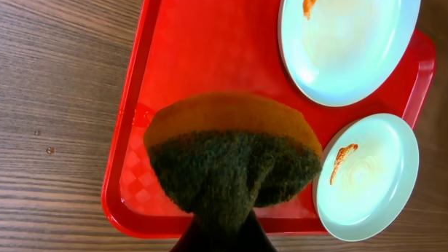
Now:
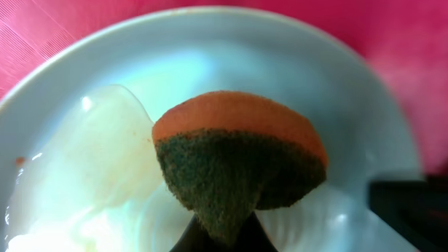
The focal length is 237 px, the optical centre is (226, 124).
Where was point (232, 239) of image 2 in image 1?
on the gripper
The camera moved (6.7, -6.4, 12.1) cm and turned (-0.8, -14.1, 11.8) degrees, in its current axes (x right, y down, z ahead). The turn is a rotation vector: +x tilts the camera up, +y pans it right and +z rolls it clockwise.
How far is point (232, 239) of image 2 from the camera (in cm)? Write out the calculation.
Match in image 1: it moves with the camera, so can't triangulate
Estimated depth ≈ 6.1 cm
